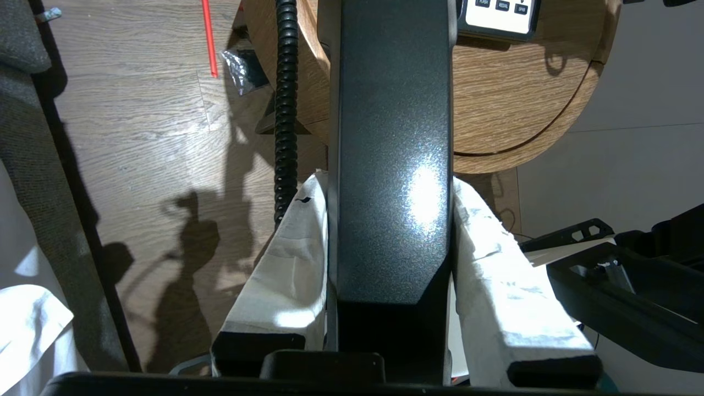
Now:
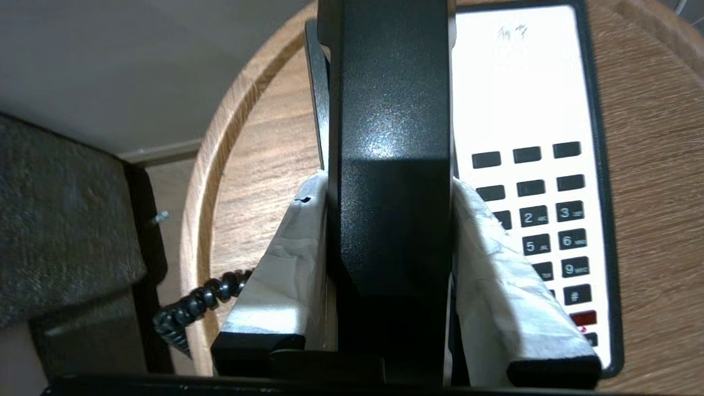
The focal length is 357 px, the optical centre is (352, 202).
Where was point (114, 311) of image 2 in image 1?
[23, 93]
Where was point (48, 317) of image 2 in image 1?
out of view
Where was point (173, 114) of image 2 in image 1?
out of view
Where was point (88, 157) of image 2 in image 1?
out of view
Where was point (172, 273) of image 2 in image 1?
[75, 85]
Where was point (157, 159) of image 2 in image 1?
out of view
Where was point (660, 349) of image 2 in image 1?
[550, 58]
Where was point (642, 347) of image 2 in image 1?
[542, 55]
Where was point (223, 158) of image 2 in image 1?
out of view
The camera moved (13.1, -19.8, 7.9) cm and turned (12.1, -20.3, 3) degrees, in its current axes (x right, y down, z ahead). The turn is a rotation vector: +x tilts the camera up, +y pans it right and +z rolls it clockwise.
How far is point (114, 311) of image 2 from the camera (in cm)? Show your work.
In image 1: (23, 93)
Lens distortion: small
With the camera's turn undone = (23, 93) rotated by (-12.1, 20.3, -3) degrees = (209, 196)
Parallax in y = 196 − 311 = -115 px
Pixels from centre = 196 − 202 = -6 px
Depth = (focal length × move down − pixels from centre × move ahead) ÷ parallax = (357 × (-19.8) − (-6) × 7.9) ÷ (-115) = (-7068.6 − (-47.4)) ÷ (-115) = -7021.2 ÷ (-115) = 61.1 cm
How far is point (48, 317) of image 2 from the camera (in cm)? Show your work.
In image 1: out of view, so can't triangulate
Depth by eye ≈ 47.1 cm
